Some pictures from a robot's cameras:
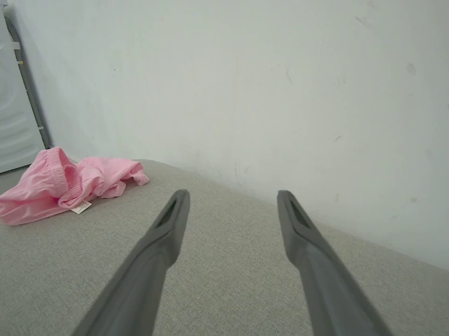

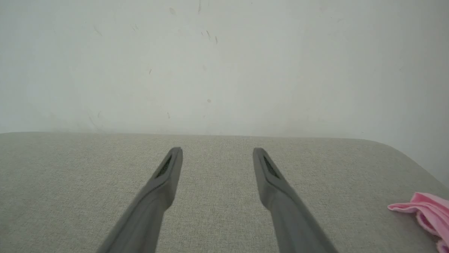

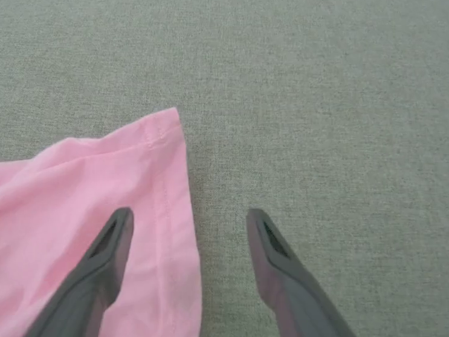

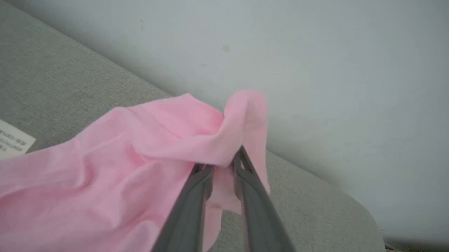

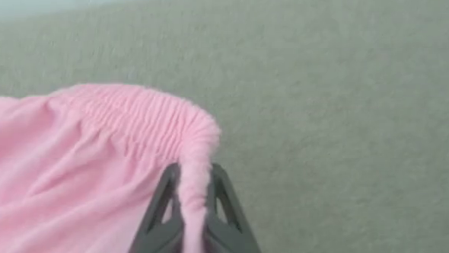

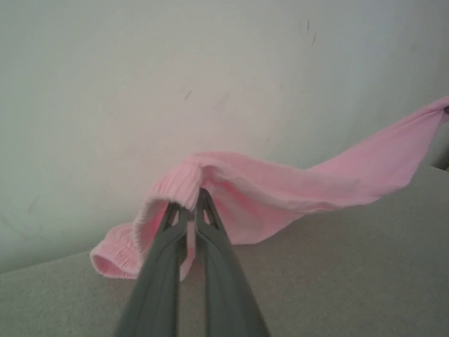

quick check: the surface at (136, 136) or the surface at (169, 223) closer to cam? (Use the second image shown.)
The surface at (169, 223)
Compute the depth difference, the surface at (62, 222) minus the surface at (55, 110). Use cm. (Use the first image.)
-92.6 centimeters
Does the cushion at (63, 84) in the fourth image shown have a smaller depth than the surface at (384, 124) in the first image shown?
Yes
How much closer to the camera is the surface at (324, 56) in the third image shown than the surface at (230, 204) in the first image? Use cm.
19.2 centimeters
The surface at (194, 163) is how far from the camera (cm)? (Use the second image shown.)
31.8 centimeters
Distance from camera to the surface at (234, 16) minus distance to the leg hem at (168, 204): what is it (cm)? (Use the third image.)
10.9 centimeters
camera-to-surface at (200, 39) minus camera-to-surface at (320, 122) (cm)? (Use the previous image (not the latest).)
4.7 centimeters
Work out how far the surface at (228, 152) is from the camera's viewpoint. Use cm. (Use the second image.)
35.1 centimeters
